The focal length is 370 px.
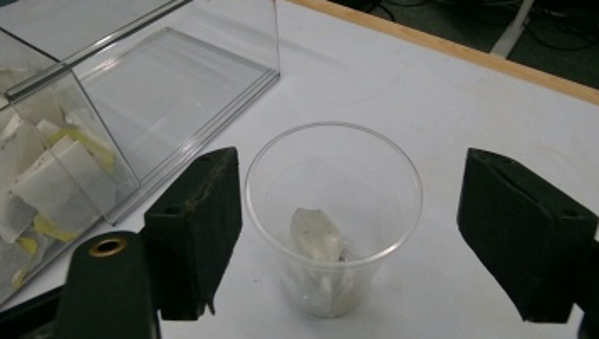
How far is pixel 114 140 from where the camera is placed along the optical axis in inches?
8.42

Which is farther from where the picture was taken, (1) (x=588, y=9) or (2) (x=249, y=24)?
(1) (x=588, y=9)

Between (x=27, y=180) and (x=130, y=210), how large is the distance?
0.218 ft

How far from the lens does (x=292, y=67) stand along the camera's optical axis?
0.346m

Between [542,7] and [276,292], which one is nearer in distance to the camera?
[276,292]

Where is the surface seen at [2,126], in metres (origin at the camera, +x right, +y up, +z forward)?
(-0.133, 0.019, 0.170)

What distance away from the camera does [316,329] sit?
7.92 inches

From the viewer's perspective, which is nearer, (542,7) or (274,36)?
(274,36)

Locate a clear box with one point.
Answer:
(91, 86)

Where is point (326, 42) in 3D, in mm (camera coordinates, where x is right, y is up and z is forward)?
(28, 130, 371)

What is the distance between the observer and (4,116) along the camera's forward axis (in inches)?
6.65

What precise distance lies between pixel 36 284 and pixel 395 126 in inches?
10.37

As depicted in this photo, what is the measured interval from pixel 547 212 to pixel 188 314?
7.2 cm

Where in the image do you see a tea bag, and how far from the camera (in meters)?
(316,242), 0.196 meters

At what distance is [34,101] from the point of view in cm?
16.8

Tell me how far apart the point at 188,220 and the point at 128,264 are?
0.040ft

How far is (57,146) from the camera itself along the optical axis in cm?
19.0

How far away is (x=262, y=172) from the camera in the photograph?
156 millimetres

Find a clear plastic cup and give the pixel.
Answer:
[334,202]

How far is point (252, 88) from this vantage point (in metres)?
0.307
